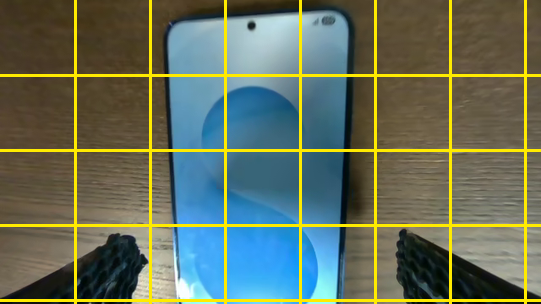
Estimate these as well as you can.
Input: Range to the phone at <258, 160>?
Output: Approximately 114 millimetres
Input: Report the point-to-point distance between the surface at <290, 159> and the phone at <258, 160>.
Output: Approximately 13 millimetres
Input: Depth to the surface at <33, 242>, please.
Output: Approximately 156 millimetres
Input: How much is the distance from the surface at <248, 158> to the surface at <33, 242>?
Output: Approximately 143 millimetres
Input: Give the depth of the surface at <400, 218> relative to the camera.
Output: Approximately 113 millimetres
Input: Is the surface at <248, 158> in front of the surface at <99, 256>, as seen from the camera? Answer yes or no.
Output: No
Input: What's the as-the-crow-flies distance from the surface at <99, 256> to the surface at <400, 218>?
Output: Approximately 107 millimetres
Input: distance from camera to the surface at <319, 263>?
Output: Approximately 116 millimetres
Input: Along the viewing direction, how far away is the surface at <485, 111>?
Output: Approximately 101 millimetres
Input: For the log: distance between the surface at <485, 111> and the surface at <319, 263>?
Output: Approximately 88 millimetres
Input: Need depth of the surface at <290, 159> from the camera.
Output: Approximately 111 millimetres
